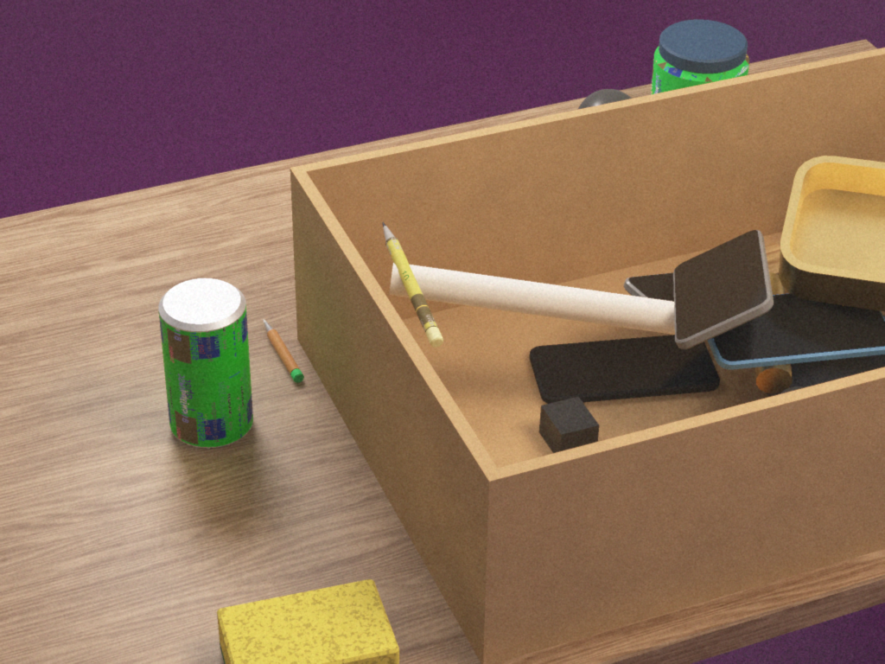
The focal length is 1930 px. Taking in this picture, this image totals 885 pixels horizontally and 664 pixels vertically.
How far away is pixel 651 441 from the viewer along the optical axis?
4.149 ft

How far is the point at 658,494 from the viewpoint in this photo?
1.298 m

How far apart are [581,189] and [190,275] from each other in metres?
0.352

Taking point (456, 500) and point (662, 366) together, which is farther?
point (662, 366)

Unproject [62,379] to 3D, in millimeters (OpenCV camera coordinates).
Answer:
(-310, 39, 1579)

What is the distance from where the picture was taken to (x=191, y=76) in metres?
3.415

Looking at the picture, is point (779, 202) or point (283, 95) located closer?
point (779, 202)

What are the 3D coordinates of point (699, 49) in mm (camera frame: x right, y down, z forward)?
(237, -260, 1782)

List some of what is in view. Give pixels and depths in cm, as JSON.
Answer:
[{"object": "pen", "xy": [283, 353], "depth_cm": 159.6}, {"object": "phone", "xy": [621, 369], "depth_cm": 157.9}]

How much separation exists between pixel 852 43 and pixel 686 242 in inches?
17.94

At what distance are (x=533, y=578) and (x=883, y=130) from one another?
2.130 ft

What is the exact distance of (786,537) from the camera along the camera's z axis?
1.376 meters

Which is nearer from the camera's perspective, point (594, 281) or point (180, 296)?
point (180, 296)

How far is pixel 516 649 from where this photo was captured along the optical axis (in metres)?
1.333

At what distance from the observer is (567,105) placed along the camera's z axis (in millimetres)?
1939

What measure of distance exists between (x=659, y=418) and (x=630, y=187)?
22.4 cm

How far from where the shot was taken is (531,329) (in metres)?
1.635

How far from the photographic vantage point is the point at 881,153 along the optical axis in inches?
68.83
